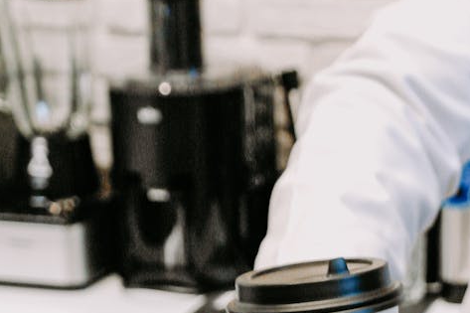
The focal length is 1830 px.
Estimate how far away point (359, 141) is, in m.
1.287
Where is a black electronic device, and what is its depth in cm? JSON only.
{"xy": [193, 156], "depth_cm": 212.8}
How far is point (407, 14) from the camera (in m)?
1.367
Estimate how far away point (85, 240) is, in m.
2.239
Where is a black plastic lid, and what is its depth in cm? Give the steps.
Location: (313, 291)
Edges: (230, 302), (398, 282)
Span in pixels = sqrt((398 - 230)**2 + (302 - 282)**2) = 169 px
Actual span ~ 9.4 cm
Depth = focal length * actual span / span in pixels = 1830 * 9.4 / 169 = 101.8 cm
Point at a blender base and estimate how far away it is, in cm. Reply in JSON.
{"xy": [46, 244], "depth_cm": 222.0}
